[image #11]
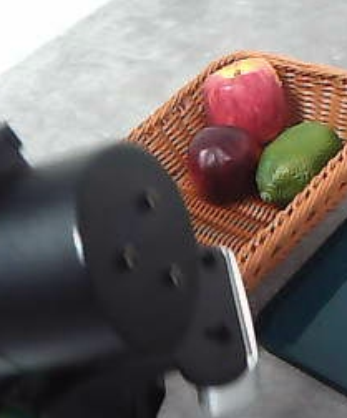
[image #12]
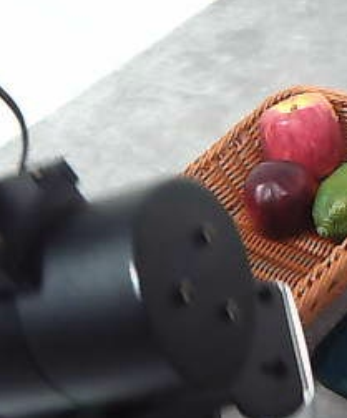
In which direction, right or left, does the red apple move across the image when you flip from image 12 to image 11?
Left
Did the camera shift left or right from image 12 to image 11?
Right
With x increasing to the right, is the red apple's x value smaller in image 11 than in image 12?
Yes
